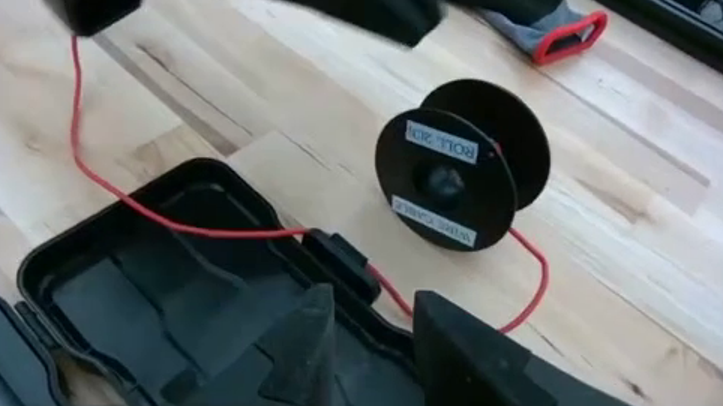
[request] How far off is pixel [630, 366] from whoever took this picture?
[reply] 21.6 cm
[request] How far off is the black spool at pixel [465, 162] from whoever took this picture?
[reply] 19.4 cm
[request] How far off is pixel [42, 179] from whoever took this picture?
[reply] 20.4 cm
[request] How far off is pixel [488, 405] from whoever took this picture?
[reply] 6.8 cm
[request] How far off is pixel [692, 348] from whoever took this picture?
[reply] 23.0 cm
